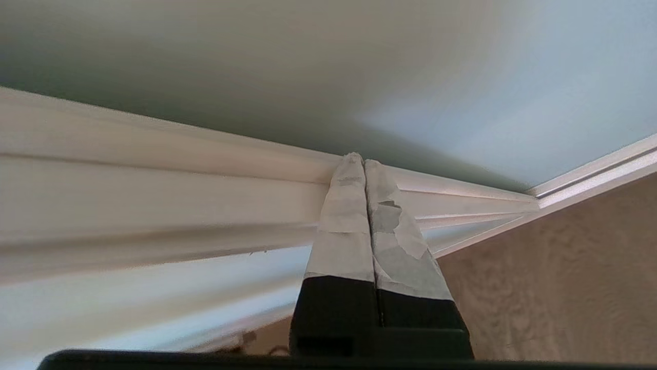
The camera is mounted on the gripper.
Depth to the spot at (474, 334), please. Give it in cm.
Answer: 76.4 cm
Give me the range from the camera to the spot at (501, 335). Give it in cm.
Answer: 73.4 cm
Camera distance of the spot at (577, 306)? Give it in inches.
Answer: 26.1 in
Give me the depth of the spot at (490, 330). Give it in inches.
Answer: 29.4 in
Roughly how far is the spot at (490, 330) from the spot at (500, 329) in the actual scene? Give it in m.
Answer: 0.022 m
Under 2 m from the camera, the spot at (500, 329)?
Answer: Yes
